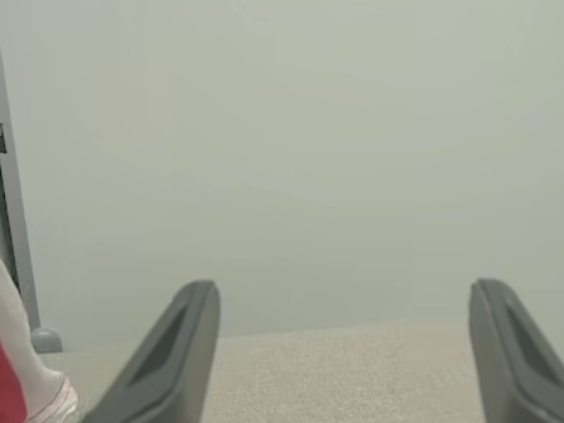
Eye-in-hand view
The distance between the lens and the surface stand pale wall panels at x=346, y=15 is 78 cm.
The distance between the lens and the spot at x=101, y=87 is 77 cm.
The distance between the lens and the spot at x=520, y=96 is 83 cm.
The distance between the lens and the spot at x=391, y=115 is 82 cm.
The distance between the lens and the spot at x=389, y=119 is 82 cm.
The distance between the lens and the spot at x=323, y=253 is 87 cm.
